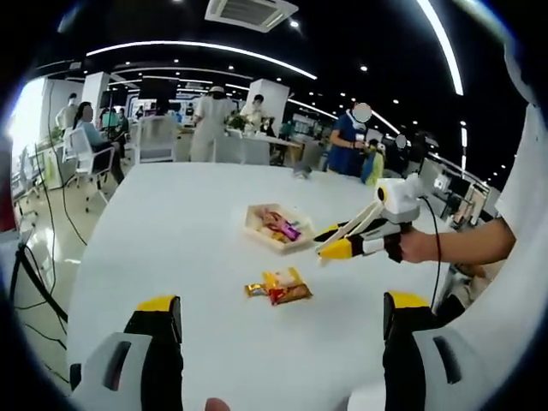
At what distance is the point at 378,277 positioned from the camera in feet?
1.698

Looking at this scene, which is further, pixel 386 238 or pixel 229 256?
pixel 229 256

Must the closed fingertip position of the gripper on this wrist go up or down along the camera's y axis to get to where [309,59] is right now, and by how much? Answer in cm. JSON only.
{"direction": "up", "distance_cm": 289.2}

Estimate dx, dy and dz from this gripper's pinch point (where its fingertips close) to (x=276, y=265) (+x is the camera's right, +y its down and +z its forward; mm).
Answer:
(-2, 99, 374)

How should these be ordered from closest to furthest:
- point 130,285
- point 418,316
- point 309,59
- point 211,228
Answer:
point 418,316 < point 130,285 < point 211,228 < point 309,59

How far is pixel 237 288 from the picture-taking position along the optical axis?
0.377m

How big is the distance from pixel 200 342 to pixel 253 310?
0.429ft

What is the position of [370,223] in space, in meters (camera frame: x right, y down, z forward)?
(0.148, 0.018, 0.266)

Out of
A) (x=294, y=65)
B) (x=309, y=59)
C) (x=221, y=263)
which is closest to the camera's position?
(x=221, y=263)

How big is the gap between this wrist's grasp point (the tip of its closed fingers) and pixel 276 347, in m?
0.228

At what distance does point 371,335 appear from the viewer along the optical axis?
29.2 centimetres

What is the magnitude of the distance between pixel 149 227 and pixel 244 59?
3.946 metres

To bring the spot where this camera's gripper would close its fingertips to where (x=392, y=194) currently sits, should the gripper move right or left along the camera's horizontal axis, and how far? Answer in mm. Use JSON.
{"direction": "right", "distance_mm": 179}

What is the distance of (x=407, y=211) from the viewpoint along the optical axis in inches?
9.20

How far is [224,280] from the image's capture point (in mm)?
395

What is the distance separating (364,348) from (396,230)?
0.812ft

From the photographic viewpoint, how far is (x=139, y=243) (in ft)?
1.352

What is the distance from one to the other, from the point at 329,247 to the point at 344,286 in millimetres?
253

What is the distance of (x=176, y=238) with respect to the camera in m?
0.500

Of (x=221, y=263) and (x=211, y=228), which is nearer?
(x=221, y=263)

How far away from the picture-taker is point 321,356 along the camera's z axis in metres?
0.243

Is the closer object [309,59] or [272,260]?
[272,260]

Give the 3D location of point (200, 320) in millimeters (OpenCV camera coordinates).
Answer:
(-144, 201, 270)

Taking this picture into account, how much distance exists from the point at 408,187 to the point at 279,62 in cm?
394.7

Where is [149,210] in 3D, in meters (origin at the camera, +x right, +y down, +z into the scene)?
(-0.535, -0.008, 0.615)

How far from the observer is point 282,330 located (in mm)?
295

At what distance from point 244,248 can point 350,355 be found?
414 millimetres
